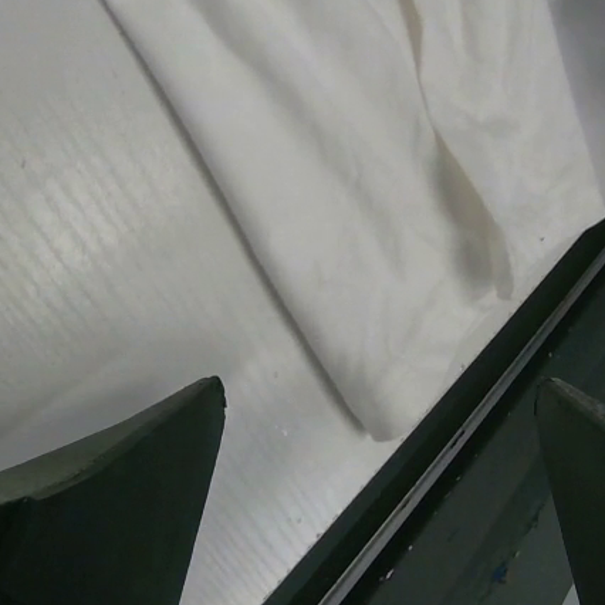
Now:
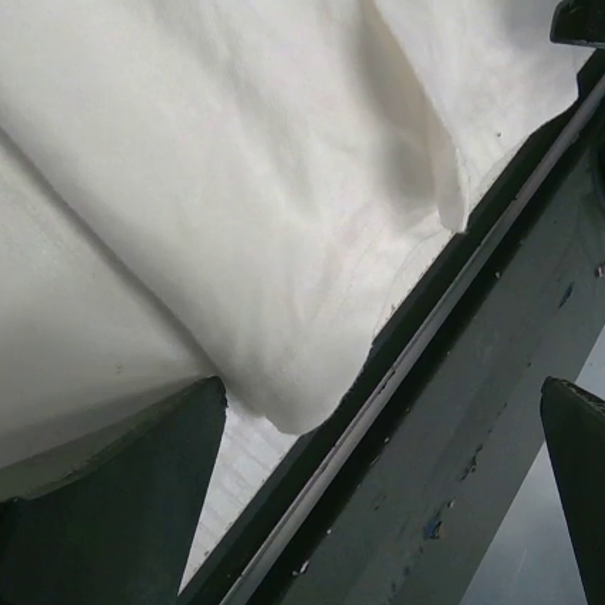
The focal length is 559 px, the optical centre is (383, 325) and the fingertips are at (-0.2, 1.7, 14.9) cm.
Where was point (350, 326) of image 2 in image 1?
[428, 364]
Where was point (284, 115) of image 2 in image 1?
[387, 215]
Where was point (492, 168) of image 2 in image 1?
[537, 262]
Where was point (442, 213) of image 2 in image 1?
[498, 290]
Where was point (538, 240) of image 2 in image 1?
[585, 330]
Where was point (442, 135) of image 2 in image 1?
[495, 231]
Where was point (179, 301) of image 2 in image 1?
[313, 332]
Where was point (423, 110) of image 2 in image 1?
[483, 216]
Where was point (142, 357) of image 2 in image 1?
[289, 369]
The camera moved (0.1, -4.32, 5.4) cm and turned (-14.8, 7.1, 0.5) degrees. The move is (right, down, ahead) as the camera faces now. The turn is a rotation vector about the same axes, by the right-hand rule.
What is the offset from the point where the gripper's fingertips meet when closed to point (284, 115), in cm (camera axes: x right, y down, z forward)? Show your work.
In image 1: (387, 215)
Lens distortion: small
Corrected for the turn = (387, 215) rotated by (14.8, -7.1, -0.5) degrees = (312, 52)
Shift in y = 52 - 115 = -63 px
Pixels from centre = 52 - 325 = -273 px
Depth = (focal length * move down - pixels from centre * move ahead) / shift = (559 * (-4.32) - (-273) * 5.4) / (-63) = (-2414.88 - (-1474.2)) / (-63) = -940.68 / (-63) = 14.9 cm
Right of the camera = (x - centre x) * depth / focal length = (284 - 383) * 14.9 / 559 = -2.6 cm
Down from the camera = (y - centre y) * depth / focal length = (115 - 325) * 14.9 / 559 = -5.6 cm
From the fingertips = (right, down, depth) - fingertips = (-2.6, -5.6, 14.9) - (-0.2, 1.7, 14.9) = (-2.4, -7.3, 0.0) cm
If I closed now, would that point be between the fingertips? no
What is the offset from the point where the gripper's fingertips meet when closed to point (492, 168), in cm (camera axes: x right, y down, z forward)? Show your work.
In image 1: (537, 262)
Lens distortion: small
Corrected for the turn = (537, 262) rotated by (14.8, -7.1, -0.5) degrees = (470, 110)
Shift in y = 110 - 168 = -58 px
Pixels from centre = 110 - 325 = -215 px
Depth = (focal length * move down - pixels from centre * move ahead) / shift = (559 * (-4.32) - (-215) * 5.4) / (-58) = (-2414.88 - (-1161)) / (-58) = -1253.88 / (-58) = 21.6 cm
Right of the camera = (x - centre x) * depth / focal length = (492 - 383) * 21.6 / 559 = 4.2 cm
Down from the camera = (y - centre y) * depth / focal length = (168 - 325) * 21.6 / 559 = -6.1 cm
From the fingertips = (right, down, depth) - fingertips = (4.2, -6.1, 21.6) - (-0.2, 1.7, 14.9) = (4.4, -7.8, 6.7) cm
If I closed now, would that point be between the fingertips? no
